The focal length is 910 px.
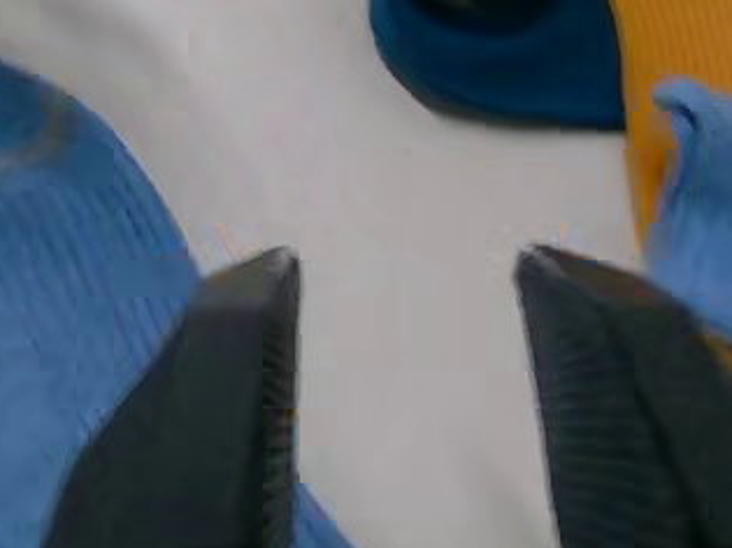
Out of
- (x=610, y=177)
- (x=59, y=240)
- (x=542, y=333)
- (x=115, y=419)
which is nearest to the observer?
(x=115, y=419)

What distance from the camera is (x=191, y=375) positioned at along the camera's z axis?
0.07 m

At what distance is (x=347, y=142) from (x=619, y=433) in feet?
0.54

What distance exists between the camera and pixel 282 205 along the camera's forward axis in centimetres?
21.5

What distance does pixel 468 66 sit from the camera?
0.797 ft

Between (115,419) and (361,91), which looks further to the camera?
(361,91)

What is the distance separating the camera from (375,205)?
8.59 inches

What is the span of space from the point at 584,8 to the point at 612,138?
0.150 feet

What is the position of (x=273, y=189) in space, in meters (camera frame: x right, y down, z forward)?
(-0.022, -0.021, 0.218)

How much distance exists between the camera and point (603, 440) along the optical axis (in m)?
0.08

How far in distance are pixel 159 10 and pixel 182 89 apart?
1.40 inches

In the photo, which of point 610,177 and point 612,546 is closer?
point 612,546

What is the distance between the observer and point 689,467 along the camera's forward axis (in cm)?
6.5

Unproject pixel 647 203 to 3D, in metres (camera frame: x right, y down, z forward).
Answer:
(0.067, -0.017, 0.220)

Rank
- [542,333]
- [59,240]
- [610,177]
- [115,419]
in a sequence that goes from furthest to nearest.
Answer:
[610,177] > [59,240] > [542,333] > [115,419]

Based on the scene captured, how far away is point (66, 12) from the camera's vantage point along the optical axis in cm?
25.1

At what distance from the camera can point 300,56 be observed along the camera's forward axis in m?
0.25

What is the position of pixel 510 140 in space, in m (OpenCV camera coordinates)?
(0.037, -0.035, 0.237)

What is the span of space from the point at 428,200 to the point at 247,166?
0.04 metres

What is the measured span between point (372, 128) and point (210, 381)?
0.17m

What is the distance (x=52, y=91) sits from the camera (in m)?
0.22

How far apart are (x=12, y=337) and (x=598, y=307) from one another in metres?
0.13

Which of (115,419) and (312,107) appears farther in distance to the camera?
(312,107)
